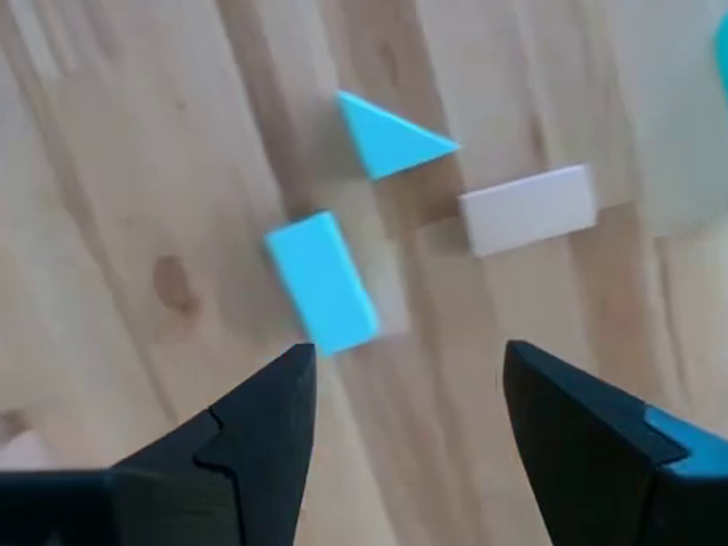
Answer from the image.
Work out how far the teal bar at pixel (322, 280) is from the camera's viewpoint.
About 22.8 cm.
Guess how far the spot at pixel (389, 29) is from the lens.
About 23.7 cm.
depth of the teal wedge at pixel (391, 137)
About 21.9 cm.
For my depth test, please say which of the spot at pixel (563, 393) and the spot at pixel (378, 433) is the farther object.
The spot at pixel (378, 433).
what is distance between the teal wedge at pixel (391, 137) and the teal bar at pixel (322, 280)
About 6.8 cm.
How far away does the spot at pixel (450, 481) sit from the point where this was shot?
About 28.8 cm.
